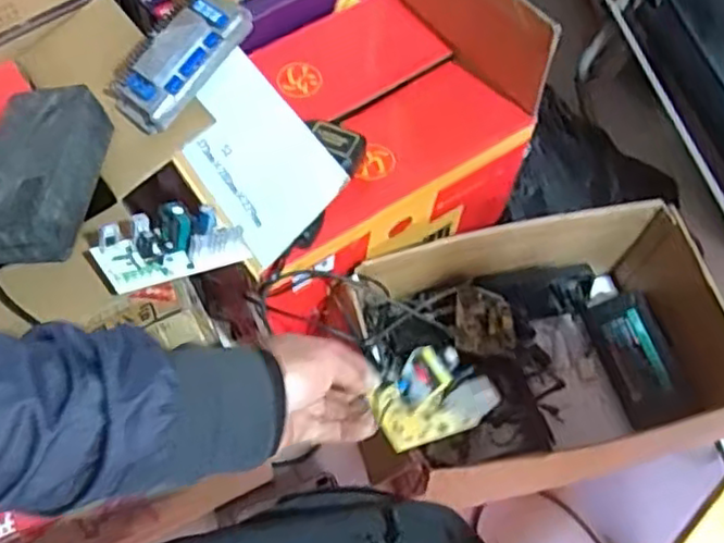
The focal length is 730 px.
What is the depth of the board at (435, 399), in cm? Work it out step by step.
Opposite edges: (393, 451), (474, 370)
Physical span ≈ 9.2 cm
Span in the image = √((474 − 393)² + (451 − 370)²) = 115 px
Depth = focal length × physical span / span in the image = 730 × 9.2 / 115 = 58.4 cm
